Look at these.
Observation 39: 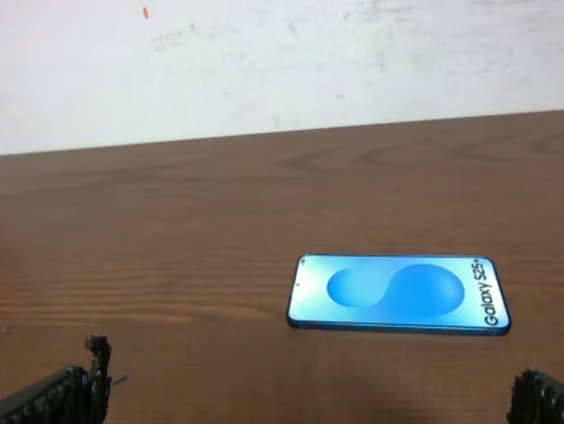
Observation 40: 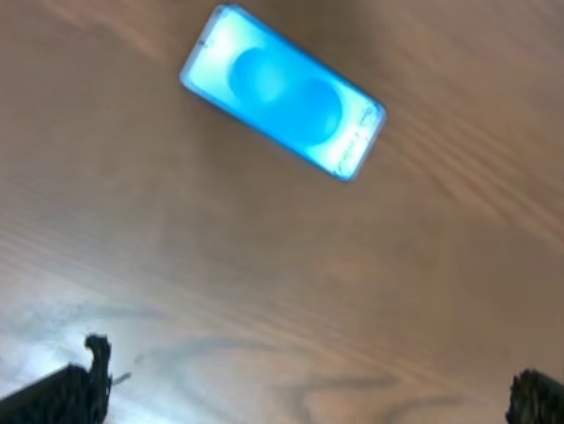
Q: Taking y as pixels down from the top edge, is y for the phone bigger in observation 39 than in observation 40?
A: Yes.
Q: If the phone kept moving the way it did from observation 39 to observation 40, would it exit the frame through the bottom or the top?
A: The top.
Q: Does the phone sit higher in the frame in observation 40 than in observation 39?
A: Yes.
